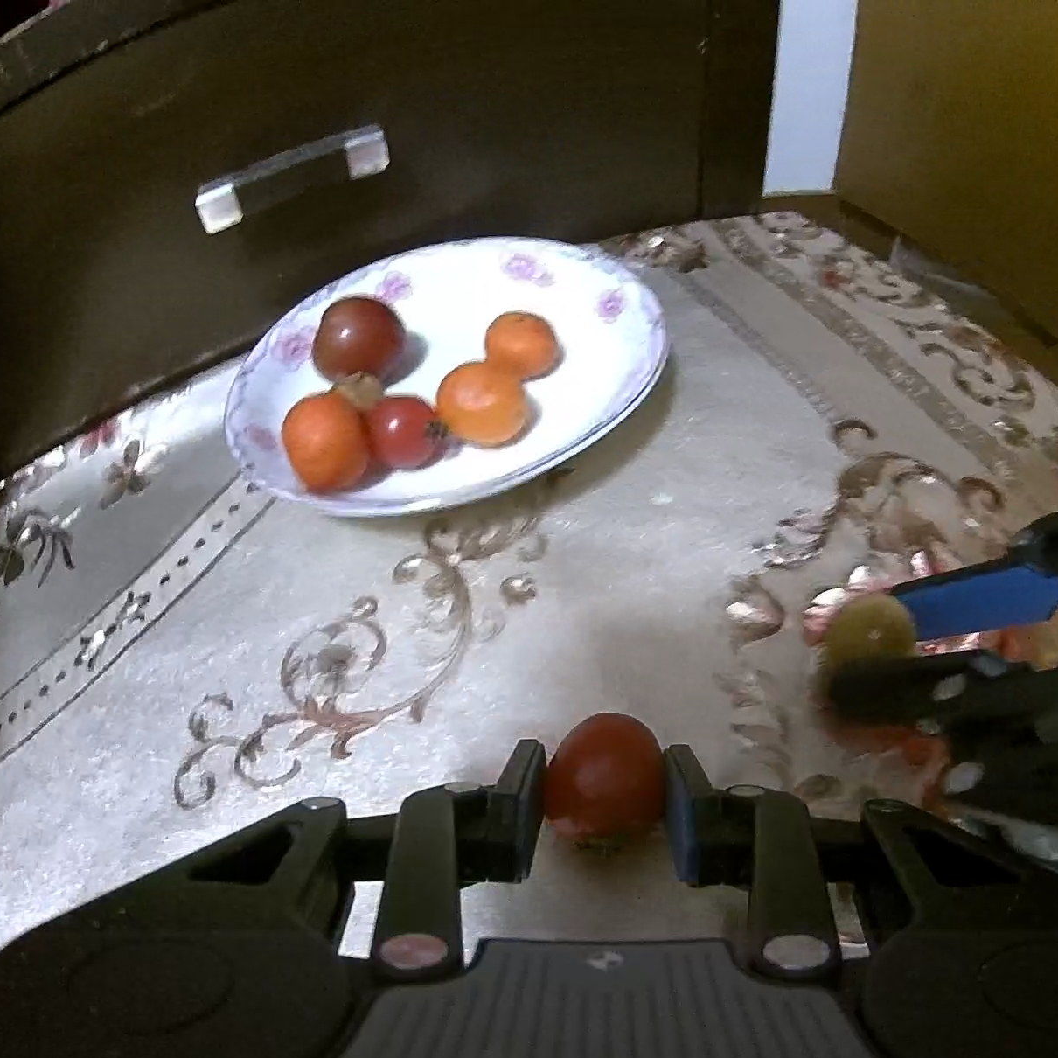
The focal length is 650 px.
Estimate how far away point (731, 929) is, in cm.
15.0
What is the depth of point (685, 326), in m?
0.288
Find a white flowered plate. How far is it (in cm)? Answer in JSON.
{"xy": [445, 294], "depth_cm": 28.7}
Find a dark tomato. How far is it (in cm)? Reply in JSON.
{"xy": [362, 333], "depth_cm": 23.7}
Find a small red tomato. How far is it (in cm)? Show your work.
Pixel: (605, 779)
Opposite edges: (604, 713), (604, 838)
Span in pixels = 838 - 713 = 125 px
Real span ~ 2.9 cm
Depth = focal length * real span / span in pixels = 650 * 2.9 / 125 = 15.1 cm
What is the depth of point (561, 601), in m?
0.208
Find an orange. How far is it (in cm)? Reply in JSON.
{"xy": [323, 432], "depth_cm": 19.9}
